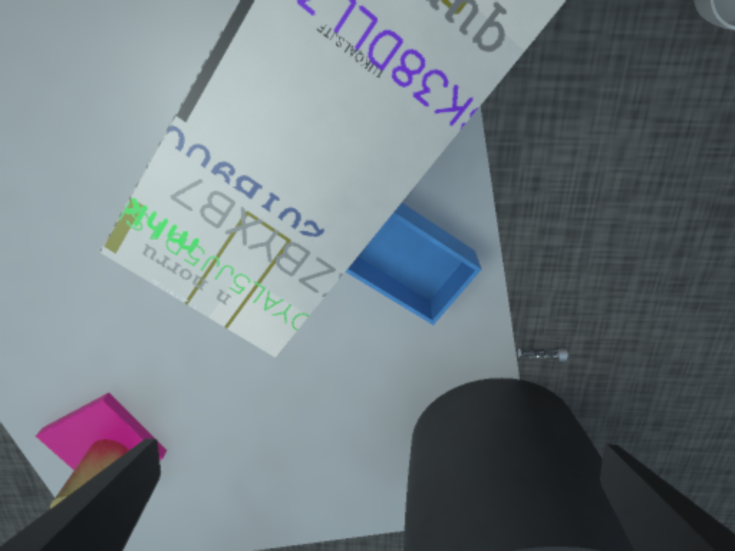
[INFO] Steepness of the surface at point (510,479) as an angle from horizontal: 87°
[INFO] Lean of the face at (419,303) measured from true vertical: 2°
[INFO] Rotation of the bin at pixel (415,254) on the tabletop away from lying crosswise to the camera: 34°
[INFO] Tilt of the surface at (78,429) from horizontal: 0°
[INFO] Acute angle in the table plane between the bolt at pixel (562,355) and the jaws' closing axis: 1°
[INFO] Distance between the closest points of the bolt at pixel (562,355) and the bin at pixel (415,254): 0.06 m
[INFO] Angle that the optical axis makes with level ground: 63°
